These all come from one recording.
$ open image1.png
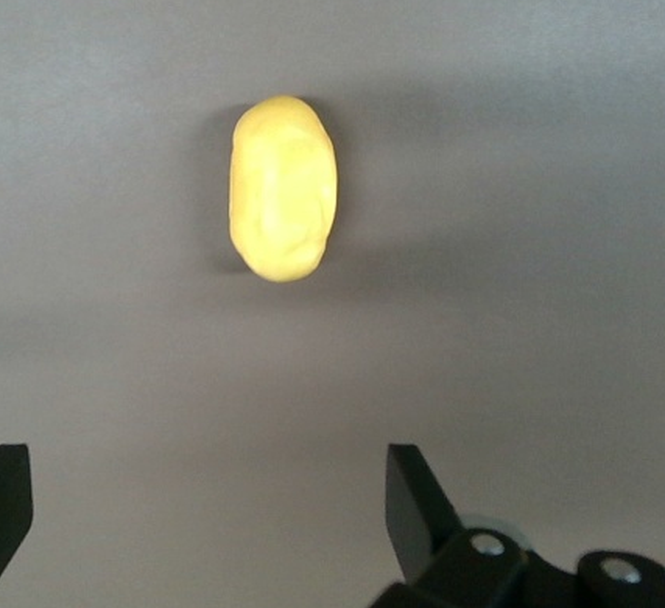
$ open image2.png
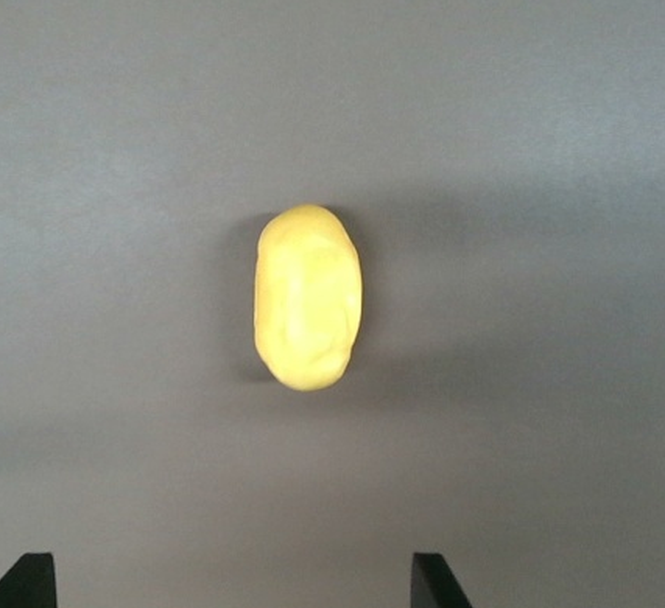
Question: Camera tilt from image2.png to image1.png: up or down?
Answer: down

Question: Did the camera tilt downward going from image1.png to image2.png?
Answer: no

